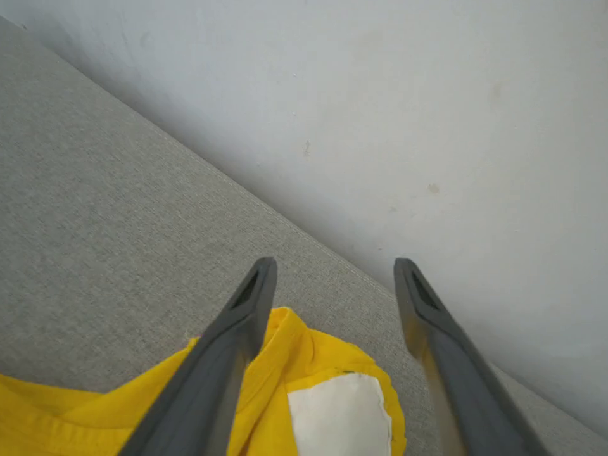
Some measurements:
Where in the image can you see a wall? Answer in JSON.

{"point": [501, 126]}

